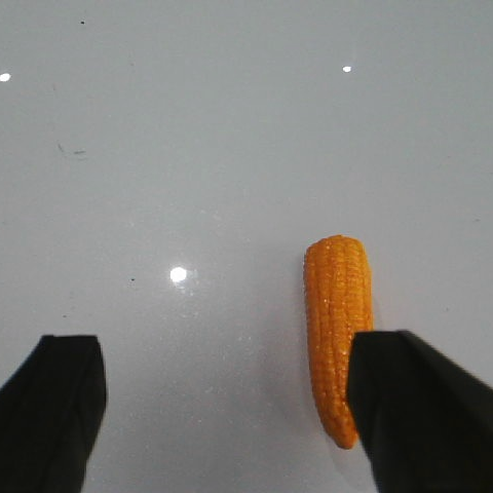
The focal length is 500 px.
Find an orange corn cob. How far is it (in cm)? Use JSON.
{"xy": [338, 329], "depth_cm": 31.0}
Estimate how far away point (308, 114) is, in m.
0.481
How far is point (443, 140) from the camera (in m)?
0.444
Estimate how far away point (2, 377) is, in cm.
35.7
